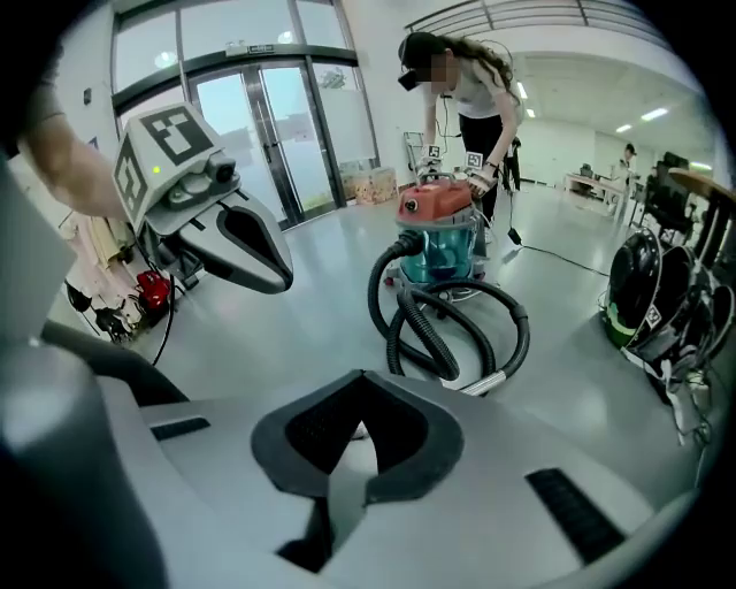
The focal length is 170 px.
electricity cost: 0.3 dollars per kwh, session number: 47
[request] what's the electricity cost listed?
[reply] 0.3 dollars per kwh
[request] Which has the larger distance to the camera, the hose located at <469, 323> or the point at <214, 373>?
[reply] point at <214, 373>
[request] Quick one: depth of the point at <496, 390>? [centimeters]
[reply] 39
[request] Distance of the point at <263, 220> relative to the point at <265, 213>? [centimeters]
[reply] 1
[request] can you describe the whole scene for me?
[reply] it's a big bright room with a shiny grey floor, tall glass doors at the back and a railing up above. a person in a dark cap and headset bends over a red and teal vacuum, while another gripper with black and white markers pokes in from the left. there are bags over on the right and someone else further back near a desk.
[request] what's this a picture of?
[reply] a fisheye view from a gripper in a bright indoor space, where someone in a headset is leaning over a shop vacuum.
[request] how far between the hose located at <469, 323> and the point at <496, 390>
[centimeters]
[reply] 22
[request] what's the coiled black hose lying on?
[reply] the coiled black hose is lying on the smooth grey floor.
